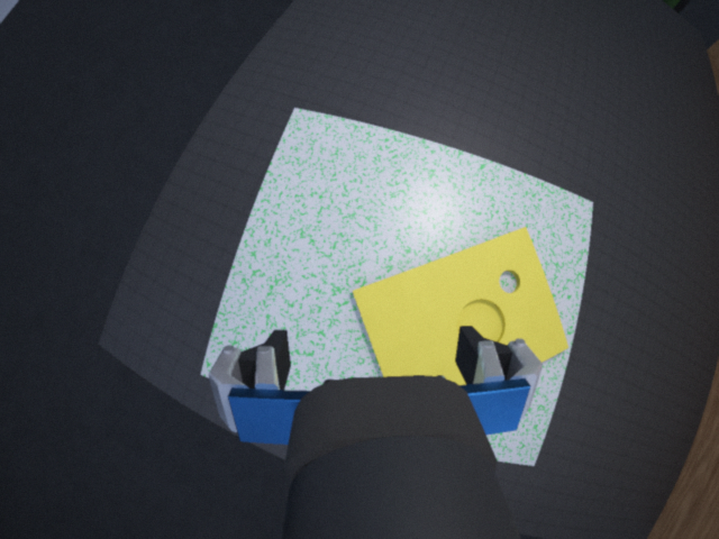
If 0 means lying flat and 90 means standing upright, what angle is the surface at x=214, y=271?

About 0 degrees.

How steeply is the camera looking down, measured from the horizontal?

About 81 degrees.

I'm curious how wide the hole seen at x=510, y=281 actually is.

About 24 millimetres.

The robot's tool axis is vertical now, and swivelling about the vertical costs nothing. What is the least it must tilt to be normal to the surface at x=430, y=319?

About 0 degrees.

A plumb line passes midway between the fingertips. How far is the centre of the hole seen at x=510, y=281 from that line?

About 155 millimetres.

